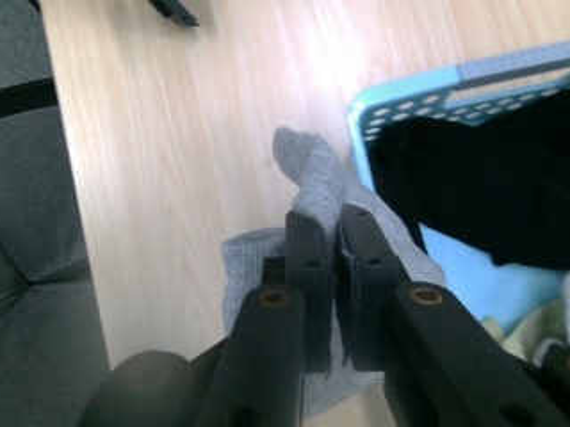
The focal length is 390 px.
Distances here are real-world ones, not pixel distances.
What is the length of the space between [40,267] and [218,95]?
0.291 metres

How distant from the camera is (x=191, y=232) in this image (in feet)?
0.966

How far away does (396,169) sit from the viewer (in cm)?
26.4

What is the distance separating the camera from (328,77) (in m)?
0.297

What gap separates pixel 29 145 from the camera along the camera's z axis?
1.296ft

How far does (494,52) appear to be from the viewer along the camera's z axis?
29.1 centimetres

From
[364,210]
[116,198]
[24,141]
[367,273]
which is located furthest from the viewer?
[24,141]

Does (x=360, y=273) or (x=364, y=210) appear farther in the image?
(x=364, y=210)

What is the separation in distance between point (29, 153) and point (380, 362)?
42.8cm

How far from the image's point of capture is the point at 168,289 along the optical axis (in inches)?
11.52

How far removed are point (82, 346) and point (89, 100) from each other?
0.787ft

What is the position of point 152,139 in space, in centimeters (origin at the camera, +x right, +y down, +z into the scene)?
(-10.3, -5.7, 30.2)

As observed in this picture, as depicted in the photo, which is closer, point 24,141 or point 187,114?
point 187,114

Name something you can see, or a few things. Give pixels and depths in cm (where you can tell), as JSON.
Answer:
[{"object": "grey sock", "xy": [312, 175]}, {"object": "black garment", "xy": [519, 187], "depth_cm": 26.8}, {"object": "basket", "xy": [529, 57], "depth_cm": 20.6}]

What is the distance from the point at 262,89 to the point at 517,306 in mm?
247

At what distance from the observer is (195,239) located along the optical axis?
294 millimetres

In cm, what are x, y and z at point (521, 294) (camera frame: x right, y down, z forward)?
(17.0, 5.8, 27.4)

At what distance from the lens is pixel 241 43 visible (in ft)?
0.999
